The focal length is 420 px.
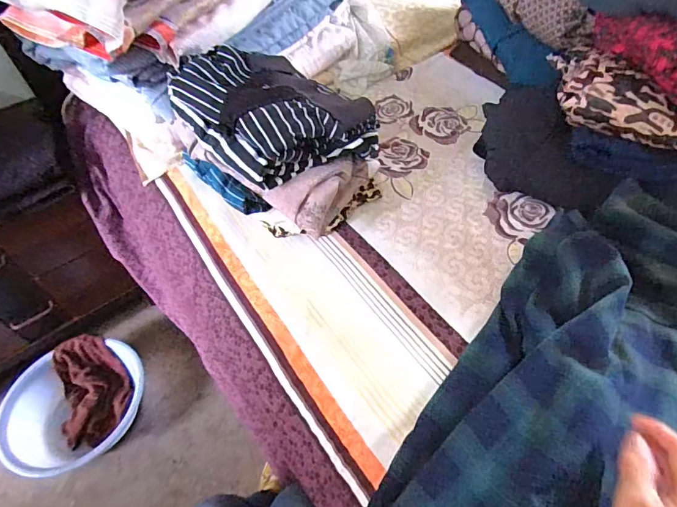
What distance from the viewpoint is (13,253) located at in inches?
38.56

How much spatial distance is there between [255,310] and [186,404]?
0.691 meters

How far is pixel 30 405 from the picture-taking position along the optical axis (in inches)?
44.46

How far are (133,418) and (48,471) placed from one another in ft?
0.685

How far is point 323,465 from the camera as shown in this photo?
0.512 meters

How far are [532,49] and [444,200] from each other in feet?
1.050

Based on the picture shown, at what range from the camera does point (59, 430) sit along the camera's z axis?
3.815 ft

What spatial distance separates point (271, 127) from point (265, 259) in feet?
0.678

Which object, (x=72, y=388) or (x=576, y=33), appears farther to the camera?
(x=72, y=388)

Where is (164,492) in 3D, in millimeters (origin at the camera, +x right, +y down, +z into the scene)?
(-414, 571, 1016)

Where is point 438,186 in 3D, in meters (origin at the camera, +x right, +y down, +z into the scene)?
(0.172, -0.116, 0.726)

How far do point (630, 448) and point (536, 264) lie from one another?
0.828ft

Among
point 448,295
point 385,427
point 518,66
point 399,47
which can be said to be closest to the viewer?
point 385,427

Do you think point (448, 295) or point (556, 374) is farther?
point (448, 295)

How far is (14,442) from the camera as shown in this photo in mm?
1098

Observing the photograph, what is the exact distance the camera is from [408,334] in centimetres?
54.7

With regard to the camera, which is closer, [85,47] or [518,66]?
[85,47]

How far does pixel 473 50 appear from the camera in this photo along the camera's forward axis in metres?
1.000

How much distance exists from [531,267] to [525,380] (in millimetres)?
171

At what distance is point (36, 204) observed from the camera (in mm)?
919

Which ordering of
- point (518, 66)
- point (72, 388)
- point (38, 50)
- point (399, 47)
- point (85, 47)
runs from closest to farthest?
point (85, 47), point (518, 66), point (38, 50), point (399, 47), point (72, 388)

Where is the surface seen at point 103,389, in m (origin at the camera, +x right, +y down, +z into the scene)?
(-0.644, 0.374, 1.172)

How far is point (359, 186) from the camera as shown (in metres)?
0.672
